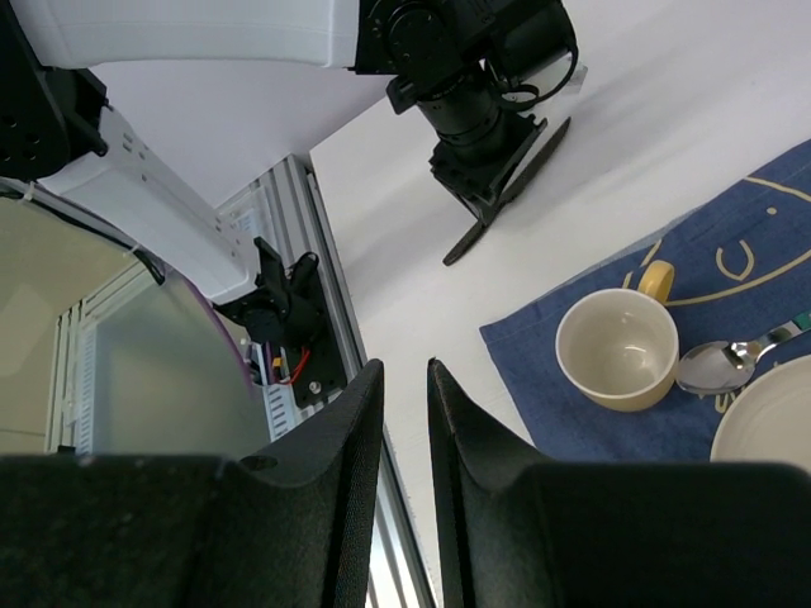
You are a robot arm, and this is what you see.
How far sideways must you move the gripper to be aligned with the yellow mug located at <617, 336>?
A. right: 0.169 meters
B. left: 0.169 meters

A

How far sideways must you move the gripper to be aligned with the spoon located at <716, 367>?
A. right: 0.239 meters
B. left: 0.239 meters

A

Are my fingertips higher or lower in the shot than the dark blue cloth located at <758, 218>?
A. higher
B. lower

B

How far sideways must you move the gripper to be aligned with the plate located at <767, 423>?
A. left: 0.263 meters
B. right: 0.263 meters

B

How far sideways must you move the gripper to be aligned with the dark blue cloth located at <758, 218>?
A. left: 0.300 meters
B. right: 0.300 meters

B

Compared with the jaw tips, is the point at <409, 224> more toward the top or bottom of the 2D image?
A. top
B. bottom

A

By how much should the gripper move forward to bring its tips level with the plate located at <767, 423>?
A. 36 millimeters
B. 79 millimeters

B

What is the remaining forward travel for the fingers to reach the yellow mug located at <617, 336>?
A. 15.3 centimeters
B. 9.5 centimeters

A

